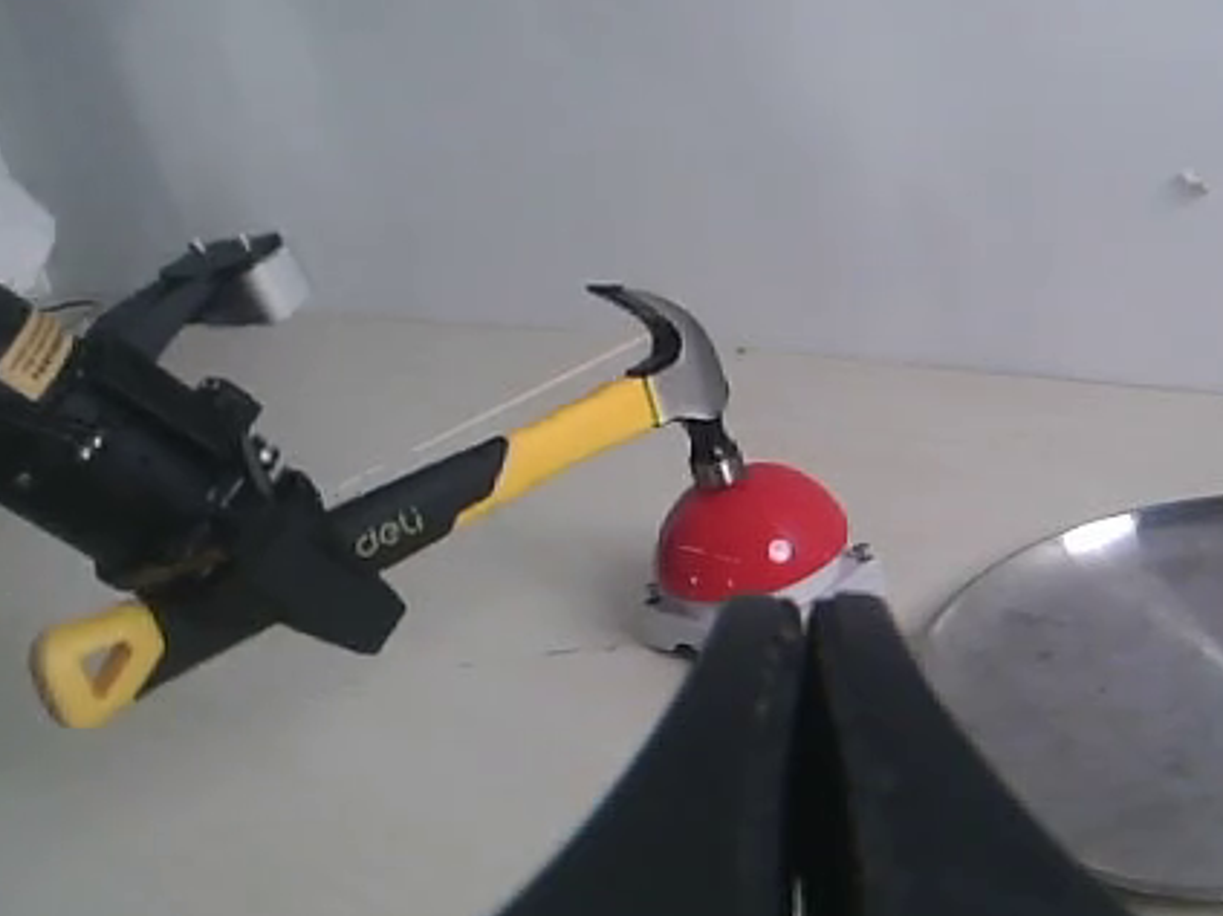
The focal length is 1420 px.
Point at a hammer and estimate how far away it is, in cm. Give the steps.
Position in the image: (111, 660)
Edges: (32, 676), (719, 358)
Size in pixels = sqrt((719 - 32)^2 + (676 - 358)^2) = 757 px
Real size ≈ 28.8 cm
Depth = focal length * real size / size in pixels = 1420 * 28.8 / 757 = 54.0 cm
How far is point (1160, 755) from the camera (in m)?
0.513
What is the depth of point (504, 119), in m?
1.128
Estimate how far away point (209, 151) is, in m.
1.454
